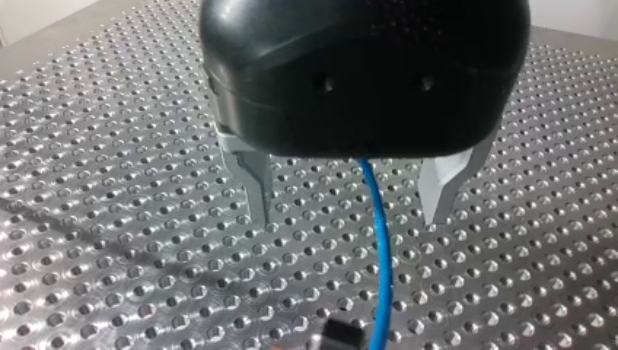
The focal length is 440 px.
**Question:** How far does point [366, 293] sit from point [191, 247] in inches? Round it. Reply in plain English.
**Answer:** ~4 in

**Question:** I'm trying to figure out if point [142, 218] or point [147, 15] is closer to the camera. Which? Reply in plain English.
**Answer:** Pretty sure it's point [142, 218].

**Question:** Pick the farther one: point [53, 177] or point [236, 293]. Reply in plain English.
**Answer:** My answer is point [53, 177].

